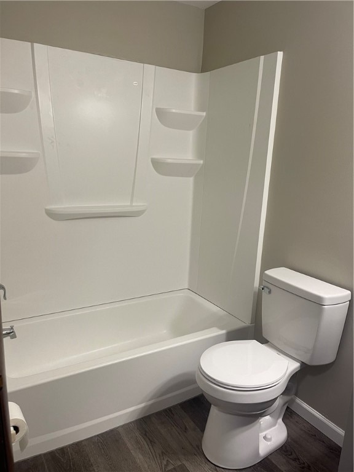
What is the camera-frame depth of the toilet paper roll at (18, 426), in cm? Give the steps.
Edges: (17, 404), (21, 451)
True size parallel to the image plane ≈ 11.9 cm
Size in the image = √((21 − 17)² + (451 − 404)²) = 47 px
Focal length ≈ 370 px
Depth = focal length × true size / size in the image = 370 × 11.9 / 47 = 93.7 cm
